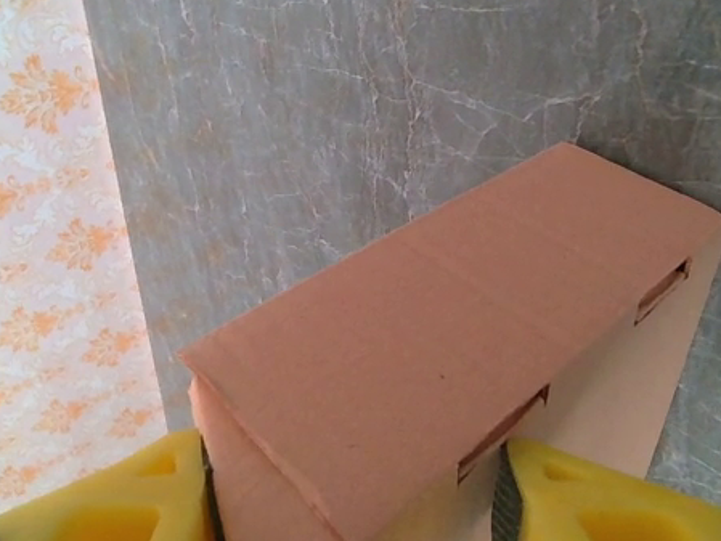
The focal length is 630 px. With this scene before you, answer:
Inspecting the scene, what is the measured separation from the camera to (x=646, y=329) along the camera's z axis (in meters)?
0.110

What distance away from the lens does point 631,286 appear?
0.103m

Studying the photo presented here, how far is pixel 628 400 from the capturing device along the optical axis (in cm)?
12.1

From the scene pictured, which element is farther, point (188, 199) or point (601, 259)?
point (188, 199)

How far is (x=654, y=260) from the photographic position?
0.108 metres

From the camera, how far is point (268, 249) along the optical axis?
31.1 centimetres

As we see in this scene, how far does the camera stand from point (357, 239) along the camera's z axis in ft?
0.790

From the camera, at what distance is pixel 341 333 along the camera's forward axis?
0.309ft

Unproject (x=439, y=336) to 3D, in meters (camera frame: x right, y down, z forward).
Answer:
(0.012, 0.010, 0.094)

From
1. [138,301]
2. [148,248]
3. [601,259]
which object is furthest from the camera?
[138,301]

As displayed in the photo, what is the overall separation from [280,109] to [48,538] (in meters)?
0.203

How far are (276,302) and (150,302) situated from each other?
1.655ft

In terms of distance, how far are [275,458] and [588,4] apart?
110mm

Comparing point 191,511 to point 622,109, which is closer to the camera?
point 191,511

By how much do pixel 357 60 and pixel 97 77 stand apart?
0.306 metres

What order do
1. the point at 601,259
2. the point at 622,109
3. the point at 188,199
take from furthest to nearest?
the point at 188,199, the point at 622,109, the point at 601,259

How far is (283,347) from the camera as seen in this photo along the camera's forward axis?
3.63 inches

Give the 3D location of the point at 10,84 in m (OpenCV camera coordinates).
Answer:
(-0.232, -0.124, 0.410)

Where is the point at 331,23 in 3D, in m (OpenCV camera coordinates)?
(-0.009, -0.080, 0.200)

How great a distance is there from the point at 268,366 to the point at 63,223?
475 mm

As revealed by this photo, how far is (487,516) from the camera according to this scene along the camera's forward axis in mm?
94
